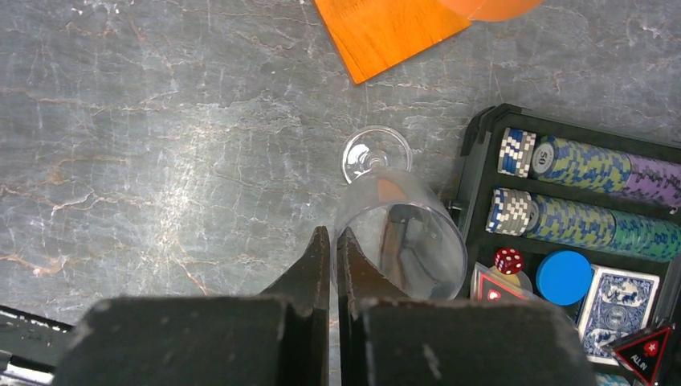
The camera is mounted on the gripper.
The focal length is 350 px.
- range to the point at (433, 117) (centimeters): 34.0
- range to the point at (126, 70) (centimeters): 31.5
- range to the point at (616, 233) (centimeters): 29.8
